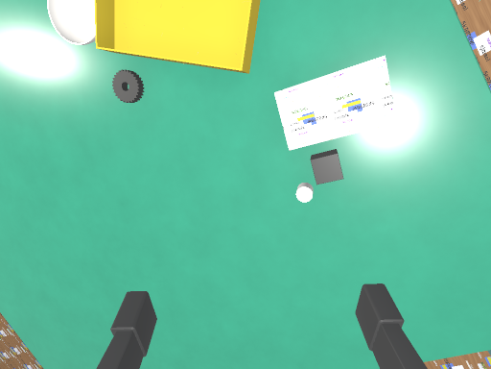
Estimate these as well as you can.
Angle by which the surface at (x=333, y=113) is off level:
0 degrees
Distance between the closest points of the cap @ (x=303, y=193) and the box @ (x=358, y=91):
5.3 cm
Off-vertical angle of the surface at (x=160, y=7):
90 degrees
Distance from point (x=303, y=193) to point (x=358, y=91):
14.3 cm
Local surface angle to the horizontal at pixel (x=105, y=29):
90 degrees
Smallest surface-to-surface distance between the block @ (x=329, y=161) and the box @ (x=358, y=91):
1.6 cm
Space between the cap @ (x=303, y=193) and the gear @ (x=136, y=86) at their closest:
27.5 cm
